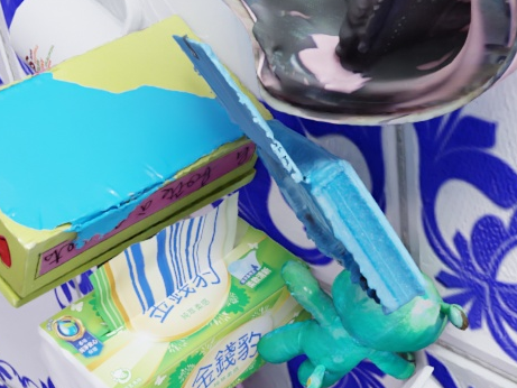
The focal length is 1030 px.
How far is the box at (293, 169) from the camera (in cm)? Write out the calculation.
Edge pixels: (208, 45), (392, 312)
True size ~ 19.4 cm
Size in the image = sqrt((392 - 208)**2 + (312 - 45)**2) = 324 px
Depth = focal length * true size / size in the image = 1030 * 19.4 / 324 = 61.7 cm
